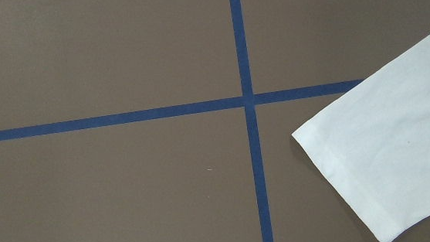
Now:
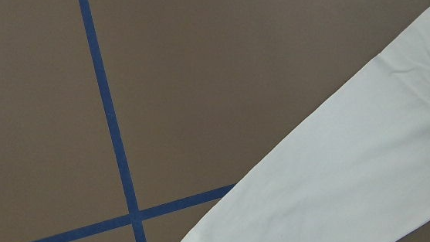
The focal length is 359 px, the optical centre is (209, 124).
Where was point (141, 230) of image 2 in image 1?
[253, 113]
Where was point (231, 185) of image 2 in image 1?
[359, 80]
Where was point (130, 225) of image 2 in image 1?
[243, 107]
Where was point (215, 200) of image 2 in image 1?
[338, 94]
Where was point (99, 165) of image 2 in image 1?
[216, 41]
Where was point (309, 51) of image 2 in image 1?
out of view
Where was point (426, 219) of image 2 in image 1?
out of view
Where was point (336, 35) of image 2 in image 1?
out of view
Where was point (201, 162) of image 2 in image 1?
[327, 50]
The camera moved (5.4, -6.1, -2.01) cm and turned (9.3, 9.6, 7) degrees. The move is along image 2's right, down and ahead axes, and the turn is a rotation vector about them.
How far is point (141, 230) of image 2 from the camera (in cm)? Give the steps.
In image 1: (253, 113)
Lens distortion: small
Corrected for the turn = (253, 113) rotated by (-9.3, -9.6, -7) degrees = (195, 170)
Shift in y = 170 - 230 = -60 px
Pixels from centre = 170 - 124 = 46 px
Depth = (focal length * move down - pixels from centre * move ahead) / shift = (359 * (-6.1) - 46 * (-2.01)) / (-60) = (-2189.9 - (-92.46)) / (-60) = -2097.44 / (-60) = 35.0 cm
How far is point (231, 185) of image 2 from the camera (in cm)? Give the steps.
In image 1: (359, 80)
Lens distortion: small
Corrected for the turn = (359, 80) rotated by (-9.3, -9.6, -7) degrees = (289, 126)
Shift in y = 126 - 185 = -59 px
Pixels from centre = 126 - 124 = 2 px
Depth = (focal length * move down - pixels from centre * move ahead) / shift = (359 * (-6.1) - 2 * (-2.01)) / (-59) = (-2189.9 - (-4.02)) / (-59) = -2185.88 / (-59) = 37.0 cm
